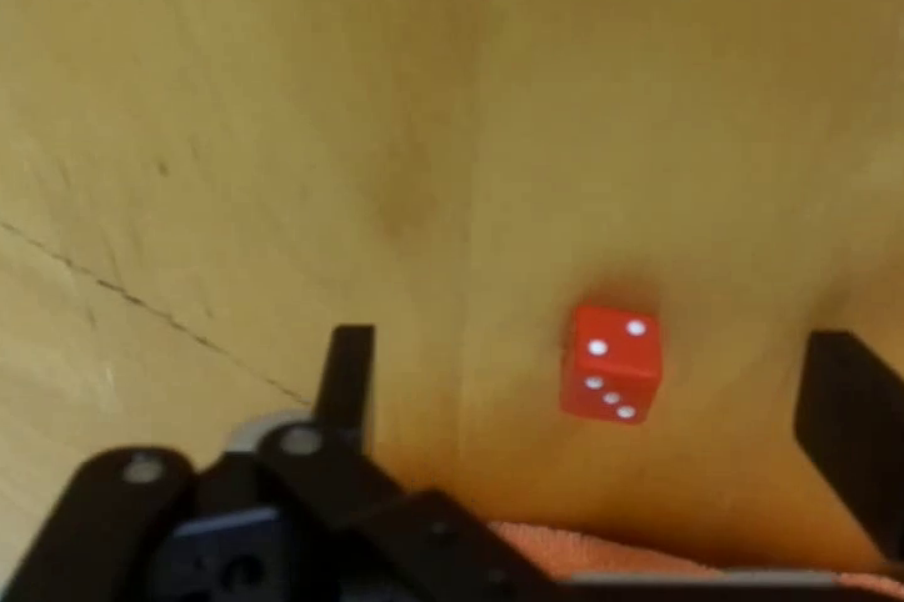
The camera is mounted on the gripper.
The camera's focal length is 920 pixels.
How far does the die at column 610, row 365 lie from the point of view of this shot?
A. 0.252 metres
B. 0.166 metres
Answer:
B
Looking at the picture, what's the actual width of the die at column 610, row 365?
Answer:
0.017 metres
